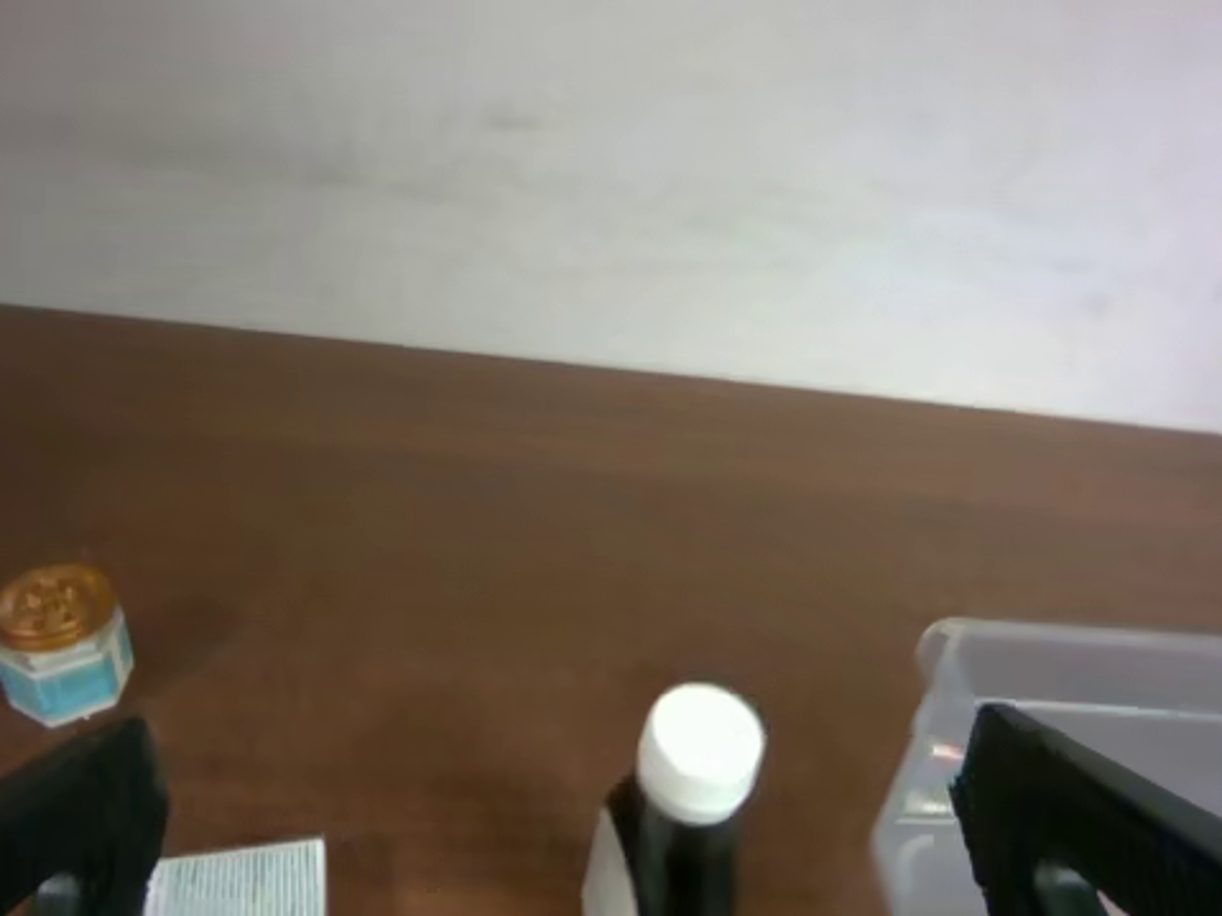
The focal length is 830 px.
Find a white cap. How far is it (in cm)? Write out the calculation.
Position in the image: (705, 736)
Endpoints: (677, 820), (721, 689)
Size in pixels = sqrt((721 - 677)^2 + (820 - 689)^2) = 138 px
True size ≈ 3.4 cm
Depth = focal length * true size / size in pixels = 830 * 3.4 / 138 = 20.4 cm
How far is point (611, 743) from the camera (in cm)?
34.1
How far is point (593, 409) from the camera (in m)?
0.585
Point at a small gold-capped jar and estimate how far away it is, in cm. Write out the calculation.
Position in the image: (65, 659)
Endpoints: (40, 571), (81, 716)
Size in pixels = sqrt((81 - 40)^2 + (716 - 571)^2) = 151 px
True size ≈ 5.7 cm
Depth = focal length * true size / size in pixels = 830 * 5.7 / 151 = 31.3 cm
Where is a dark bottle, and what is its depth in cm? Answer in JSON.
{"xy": [659, 876], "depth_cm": 21.8}
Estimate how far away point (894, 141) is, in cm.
55.7
